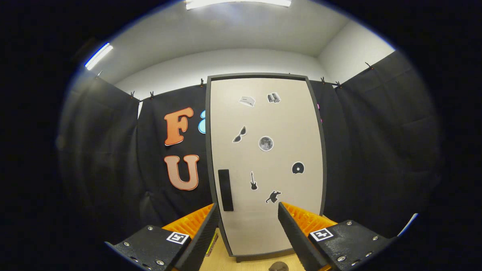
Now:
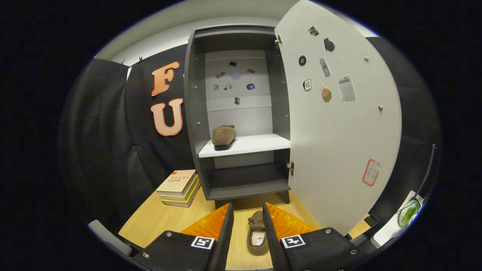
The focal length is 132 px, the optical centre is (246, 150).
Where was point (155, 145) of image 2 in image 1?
[169, 194]
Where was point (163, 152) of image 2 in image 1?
[177, 203]
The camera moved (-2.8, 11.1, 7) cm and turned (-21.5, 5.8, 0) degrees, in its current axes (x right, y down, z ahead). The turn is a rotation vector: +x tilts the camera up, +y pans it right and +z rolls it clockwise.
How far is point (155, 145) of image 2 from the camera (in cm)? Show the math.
Match in image 1: (169, 194)
Lens distortion: too large to triangulate
Depth ≈ 81.8 cm
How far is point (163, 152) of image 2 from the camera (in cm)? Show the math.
Match in image 1: (177, 203)
Lens distortion: too large to triangulate
Depth ≈ 84.2 cm
